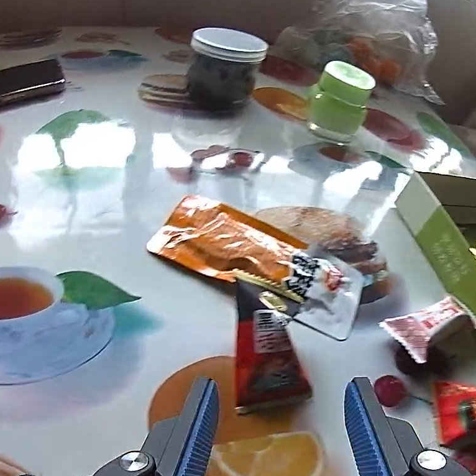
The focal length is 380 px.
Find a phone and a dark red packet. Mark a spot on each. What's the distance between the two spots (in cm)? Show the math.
Phone: pixel (37, 79), depth ≈ 26.0 cm
Dark red packet: pixel (268, 368), depth ≈ 16.6 cm
Difference in the image plane ≈ 31.4 cm
Depth difference = 26.0 − 16.6 = 9.4 cm
Total distance = √(difference in the image plane² + depth difference²) = √(31.4² + 9.4²) = 32.8 cm
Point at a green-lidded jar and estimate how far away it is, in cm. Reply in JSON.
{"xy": [337, 102], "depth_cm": 30.6}
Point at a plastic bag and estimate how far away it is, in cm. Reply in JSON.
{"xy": [375, 27], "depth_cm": 39.9}
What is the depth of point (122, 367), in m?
0.16
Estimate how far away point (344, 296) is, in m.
0.22
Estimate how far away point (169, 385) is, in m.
0.16
